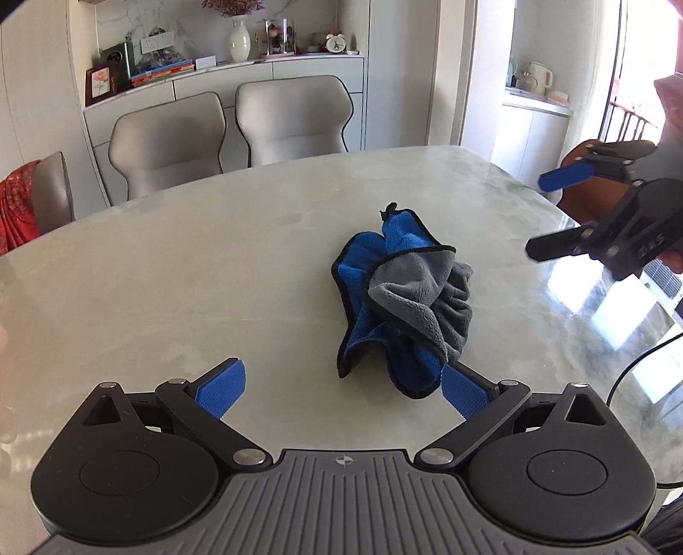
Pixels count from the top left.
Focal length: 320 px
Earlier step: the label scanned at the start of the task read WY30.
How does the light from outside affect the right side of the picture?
It is very bright there, with washed-out areas and glare reflecting off the tabletop.
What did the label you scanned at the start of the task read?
The label read WY30.
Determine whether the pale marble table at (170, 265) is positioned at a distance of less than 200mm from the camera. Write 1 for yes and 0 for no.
0
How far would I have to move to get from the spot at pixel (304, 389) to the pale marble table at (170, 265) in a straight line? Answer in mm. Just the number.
275
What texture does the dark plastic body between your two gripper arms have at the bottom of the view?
Parallel ridges
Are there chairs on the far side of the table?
Yes, there are.
